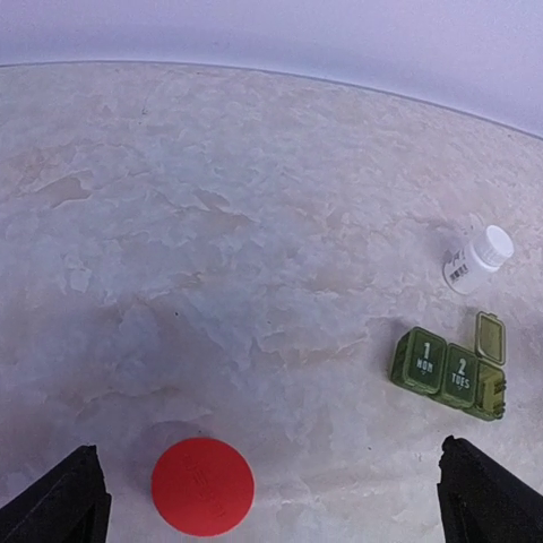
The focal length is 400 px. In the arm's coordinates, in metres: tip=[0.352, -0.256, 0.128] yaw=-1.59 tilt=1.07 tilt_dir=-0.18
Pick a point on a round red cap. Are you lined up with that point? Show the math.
Round red cap: at (204, 485)
Spot straight below the gripper: (216, 488)
Gap right in the picture ≈ -0.006 m
Gap up in the picture ≈ 0.001 m
Picture right, in the arm's axes = (cos(yaw), sin(yaw)) = (cos(-1.59), sin(-1.59)) = (-0.019, -1.000)
Picture up, in the arm's axes = (-sin(yaw), cos(yaw)) = (1.000, -0.019)
Move = gap right × picture right + gap up × picture up = -0.006 × (-0.019, -1.000) + 0.001 × (1.000, -0.019) = (0.001, 0.006) m
Target = tip + move = (0.352, -0.256) + (0.001, 0.006) = (0.353, -0.250) m
Distance to move = √(0.001² + 0.006²) = 0.006 m
Lined up (within 0.02 m)? 0.006 < 0.02, so yes
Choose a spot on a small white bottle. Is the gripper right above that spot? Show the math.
Small white bottle: at (471, 266)
Spot straight below the gripper: (216, 488)
Gap right in the picture ≈ 0.186 m
Gap up in the picture ≈ 0.149 m
Picture right, in the arm's axes = (cos(yaw), sin(yaw)) = (cos(-1.59), sin(-1.59)) = (-0.019, -1.000)
Picture up, in the arm's axes = (-sin(yaw), cos(yaw)) = (1.000, -0.019)
Move = gap right × picture right + gap up × picture up = 0.186 × (-0.019, -1.000) + 0.149 × (1.000, -0.019) = (0.145, -0.189) m
Target = tip + move = (0.352, -0.256) + (0.145, -0.189) = (0.497, -0.445) m
Distance to move = √(0.145² + (-0.189)²) = 0.238 m
Lined up (within 0.02 m)? 0.238 ≥ 0.02, so no
